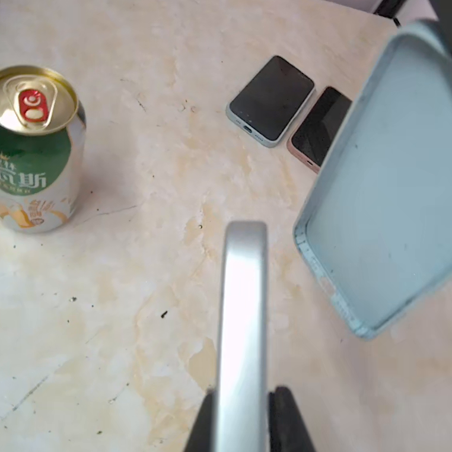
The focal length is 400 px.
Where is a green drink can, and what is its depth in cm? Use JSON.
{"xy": [28, 115], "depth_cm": 24.5}
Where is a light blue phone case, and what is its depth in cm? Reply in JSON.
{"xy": [400, 214], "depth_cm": 18.4}
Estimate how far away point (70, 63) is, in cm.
42.8
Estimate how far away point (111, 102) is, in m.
0.42
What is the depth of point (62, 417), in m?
0.27
